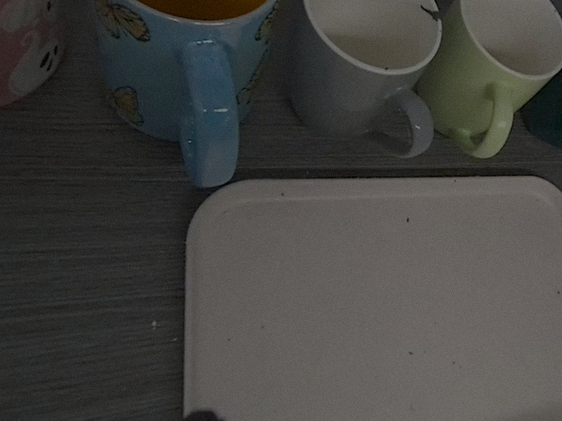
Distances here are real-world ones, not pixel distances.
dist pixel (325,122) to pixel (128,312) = 5.5 inches
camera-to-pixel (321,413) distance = 12.5 inches
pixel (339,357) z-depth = 12.9 inches
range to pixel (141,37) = 10.5 inches
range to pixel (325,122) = 13.7 inches
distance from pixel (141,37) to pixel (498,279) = 10.2 inches
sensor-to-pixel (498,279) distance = 14.3 inches
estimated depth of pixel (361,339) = 13.2 inches
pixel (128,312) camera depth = 12.8 inches
